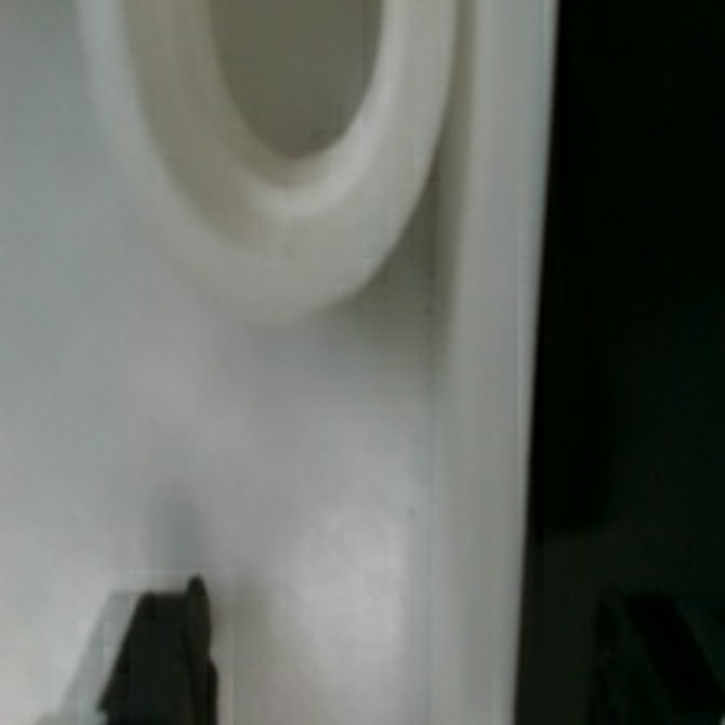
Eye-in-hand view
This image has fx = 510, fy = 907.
[request] Now find how far the point at column 684, row 195 is from the point at column 218, row 496.
a: 40 millimeters
b: 81 millimeters
[reply] b: 81 millimeters
[request] Depth of the point at column 309, row 480 from the viewer?
a: 40 millimeters
b: 27 millimeters
c: 86 millimeters
d: 59 millimeters
[reply] c: 86 millimeters
[request] Range to the point at column 186, row 364?
a: 117 millimeters
b: 81 millimeters
c: 169 millimeters
[reply] b: 81 millimeters
[request] How far into the scene is the point at column 658, row 40, counting from the camera?
a: 126 millimeters
b: 77 millimeters
[reply] b: 77 millimeters
